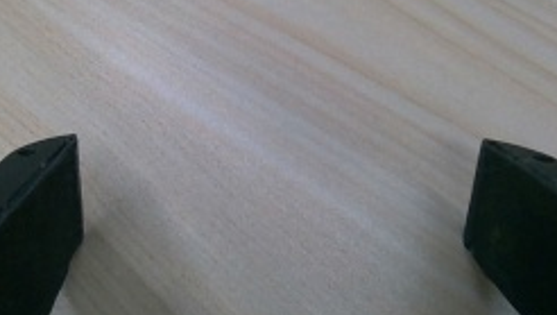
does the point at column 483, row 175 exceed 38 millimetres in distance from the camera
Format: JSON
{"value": true}
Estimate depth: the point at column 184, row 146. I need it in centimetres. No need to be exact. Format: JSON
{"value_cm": 11}
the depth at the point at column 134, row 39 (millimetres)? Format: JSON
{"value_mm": 124}
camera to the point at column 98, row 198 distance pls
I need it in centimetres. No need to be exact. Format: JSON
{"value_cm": 11}
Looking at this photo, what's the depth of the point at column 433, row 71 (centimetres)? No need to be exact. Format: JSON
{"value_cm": 13}
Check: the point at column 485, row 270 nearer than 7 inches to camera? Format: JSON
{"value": true}
